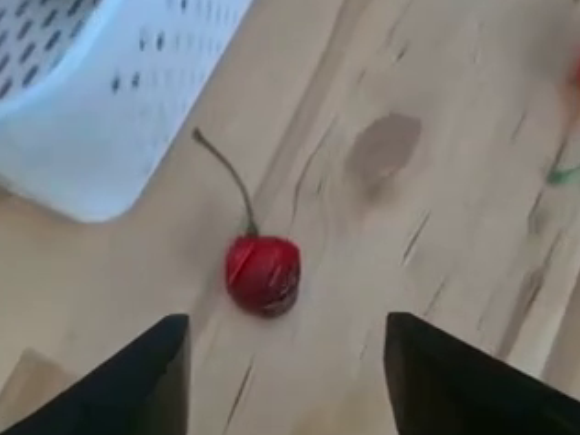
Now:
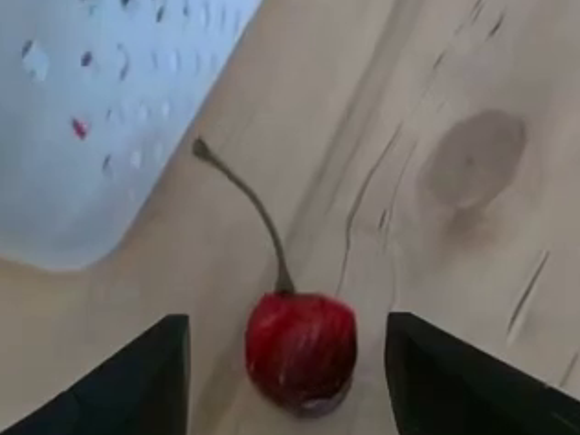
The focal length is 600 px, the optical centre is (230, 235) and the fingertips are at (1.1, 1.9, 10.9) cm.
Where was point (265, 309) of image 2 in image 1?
[238, 246]
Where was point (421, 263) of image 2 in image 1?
[345, 218]
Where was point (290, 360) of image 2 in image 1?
[256, 282]
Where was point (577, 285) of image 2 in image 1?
[447, 233]
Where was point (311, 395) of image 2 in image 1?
[270, 301]
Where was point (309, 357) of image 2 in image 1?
[268, 279]
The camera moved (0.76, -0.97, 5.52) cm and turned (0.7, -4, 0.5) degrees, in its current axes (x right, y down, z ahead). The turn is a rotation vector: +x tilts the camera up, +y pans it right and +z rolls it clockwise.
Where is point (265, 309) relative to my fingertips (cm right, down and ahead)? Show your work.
In image 1: (238, 246)
Lens distortion: small
Without the rotation = (238, 246) rotated by (-0.7, 4, -0.5) degrees = (280, 253)
Shift in y = 253 - 309 = -56 px
Pixels from centre = 253 - 235 = 18 px
Depth = (focal length * move down - pixels from centre * move ahead) / shift = (600 * (-0.97) - 18 * 5.52) / (-56) = (-582 - 99.36) / (-56) = -681.36 / (-56) = 12.2 cm
Right of the camera = (x - centre x) * depth / focal length = (265 - 230) * 12.2 / 600 = 0.7 cm
Down from the camera = (y - centre y) * depth / focal length = (309 - 235) * 12.2 / 600 = 1.5 cm
Offset = (right, down, depth) - fingertips = (0.7, 1.5, 12.2) - (1.1, 1.9, 10.9) = (-0.4, -0.4, 1.3) cm
If I closed now, would that point be between the fingertips? maybe
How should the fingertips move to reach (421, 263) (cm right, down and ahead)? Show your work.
In image 1: (345, 218)
Lens distortion: small
Without the rotation = (345, 218) rotated by (-0.7, 4, -0.5) degrees = (389, 224)
Shift in y = 224 - 263 = -39 px
Pixels from centre = 224 - 235 = -11 px
Depth = (focal length * move down - pixels from centre * move ahead) / shift = (600 * (-0.97) - (-11) * 5.52) / (-39) = (-582 - (-60.72)) / (-39) = -521.28 / (-39) = 13.4 cm
Right of the camera = (x - centre x) * depth / focal length = (421 - 230) * 13.4 / 600 = 4.3 cm
Down from the camera = (y - centre y) * depth / focal length = (263 - 235) * 13.4 / 600 = 0.6 cm
Offset = (right, down, depth) - fingertips = (4.3, 0.6, 13.4) - (1.1, 1.9, 10.9) = (3.2, -1.3, 2.5) cm
If I closed now, would that point be between the fingertips? no
